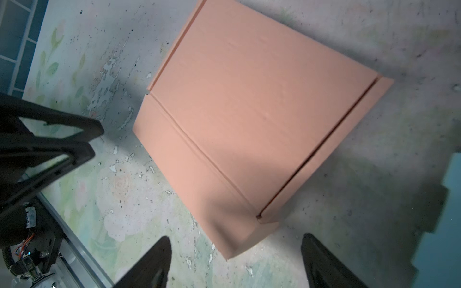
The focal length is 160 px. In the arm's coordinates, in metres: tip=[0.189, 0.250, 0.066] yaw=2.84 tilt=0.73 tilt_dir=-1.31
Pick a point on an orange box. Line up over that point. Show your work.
Orange box: pixel (255, 101)
Spot straight below the gripper: (236, 240)
Error right in the image ≈ 0.014 m
Error up in the image ≈ 0.081 m
Image right, in the arm's axes = (cos(yaw), sin(yaw)) = (cos(2.84), sin(2.84)) = (-0.955, 0.297)
Image up, in the arm's axes = (-sin(yaw), cos(yaw)) = (-0.297, -0.955)
Move = error right × image right + error up × image up = 0.014 × (-0.955, 0.297) + 0.081 × (-0.297, -0.955) = (-0.037, -0.073) m
Goal = tip + move = (0.189, 0.250) + (-0.037, -0.073) = (0.152, 0.177) m
Length of the move = √((-0.037)² + (-0.073)²) = 0.082 m
Lined up before the move (within 0.02 m)? 0.082 ≥ 0.02, so no
